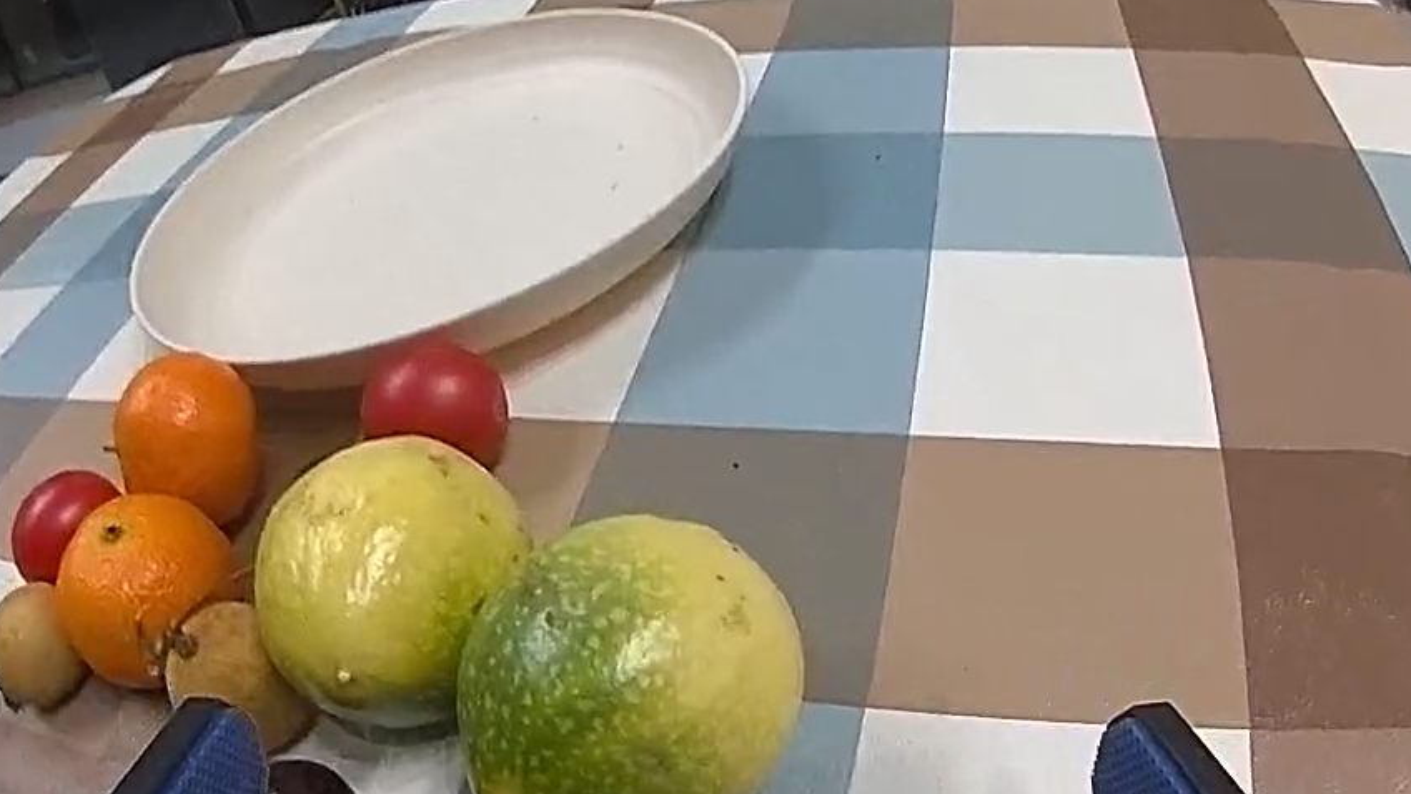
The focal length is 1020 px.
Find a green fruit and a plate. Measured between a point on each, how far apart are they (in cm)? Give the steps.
Green fruit: pixel (633, 681), depth ≈ 12.5 cm
Plate: pixel (466, 185), depth ≈ 31.9 cm
Gap in the image plane ≈ 12.7 cm
Depth gap = 31.9 - 12.5 = 19.4 cm
Straight-line distance = √(gap in the image plane² + depth gap²) = √(12.7² + 19.4²) = 23.2 cm
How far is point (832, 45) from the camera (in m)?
0.355
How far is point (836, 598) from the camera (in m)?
0.181
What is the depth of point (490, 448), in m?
0.215
